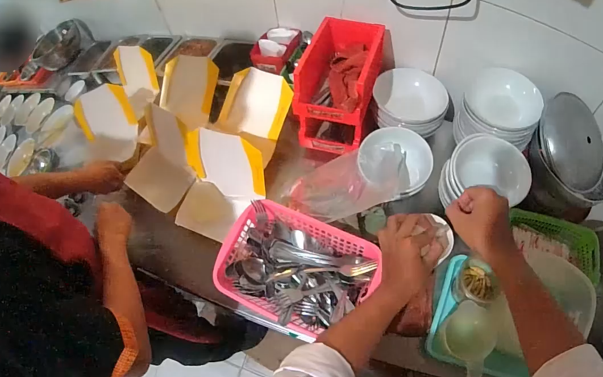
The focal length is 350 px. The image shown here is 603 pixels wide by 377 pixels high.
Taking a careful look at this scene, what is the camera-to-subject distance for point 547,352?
0.978 feet

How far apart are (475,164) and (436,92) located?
0.697 feet

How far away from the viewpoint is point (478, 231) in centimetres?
41.6

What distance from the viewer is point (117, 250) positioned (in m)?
0.588

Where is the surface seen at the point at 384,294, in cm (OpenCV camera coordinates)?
(12.0, 15.5, 48.8)

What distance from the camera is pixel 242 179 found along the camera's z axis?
70.8cm

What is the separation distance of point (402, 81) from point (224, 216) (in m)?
0.520

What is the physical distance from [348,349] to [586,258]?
23.48 inches

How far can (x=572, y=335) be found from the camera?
0.927ft

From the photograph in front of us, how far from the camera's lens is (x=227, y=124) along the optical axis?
0.840m

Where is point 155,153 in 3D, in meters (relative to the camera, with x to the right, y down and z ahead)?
(-0.362, -0.095, 0.815)

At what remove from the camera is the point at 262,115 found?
79.6 cm

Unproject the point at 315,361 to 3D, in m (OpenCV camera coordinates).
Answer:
(0.012, 0.200, 0.375)

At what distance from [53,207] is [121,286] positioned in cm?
19.7

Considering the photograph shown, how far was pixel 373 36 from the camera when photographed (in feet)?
2.281

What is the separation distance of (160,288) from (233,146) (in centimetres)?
44.0

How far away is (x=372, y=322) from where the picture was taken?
1.484ft
